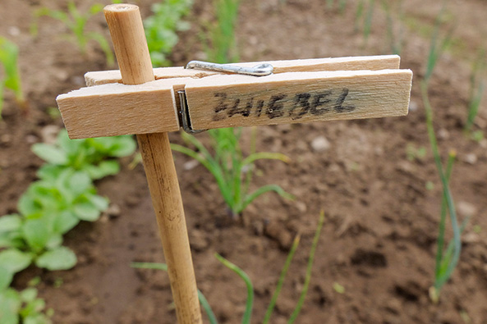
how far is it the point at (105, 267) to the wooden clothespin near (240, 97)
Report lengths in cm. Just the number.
15.5
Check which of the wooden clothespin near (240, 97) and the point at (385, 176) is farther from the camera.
point at (385, 176)
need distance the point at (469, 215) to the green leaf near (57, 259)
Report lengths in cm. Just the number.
21.5
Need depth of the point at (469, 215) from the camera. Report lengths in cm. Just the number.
26.9
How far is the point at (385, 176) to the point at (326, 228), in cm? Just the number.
6.4
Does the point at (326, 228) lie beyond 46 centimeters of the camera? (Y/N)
N
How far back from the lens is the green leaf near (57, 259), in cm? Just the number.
22.6
